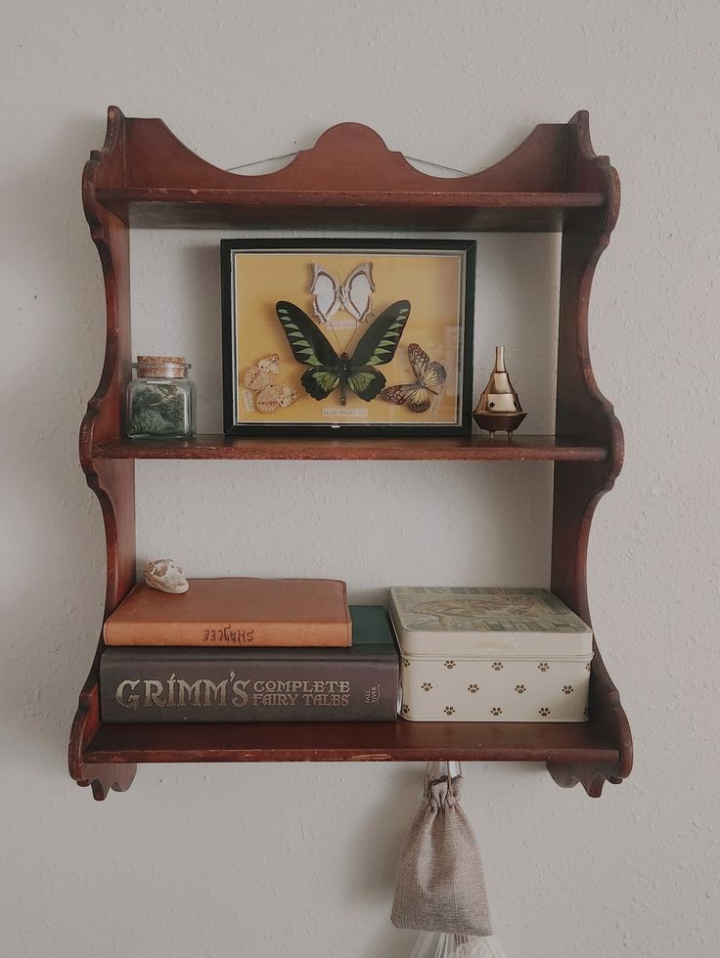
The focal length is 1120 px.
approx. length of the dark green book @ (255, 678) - 0.231 meters
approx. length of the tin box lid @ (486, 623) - 0.160 meters
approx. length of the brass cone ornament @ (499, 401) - 0.074 meters
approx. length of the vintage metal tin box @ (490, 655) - 0.151 meters
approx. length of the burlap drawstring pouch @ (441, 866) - 0.143 meters
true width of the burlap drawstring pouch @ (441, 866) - 0.070 meters
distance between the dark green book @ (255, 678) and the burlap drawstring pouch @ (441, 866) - 0.245 meters
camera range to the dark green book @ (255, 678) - 0.870 meters
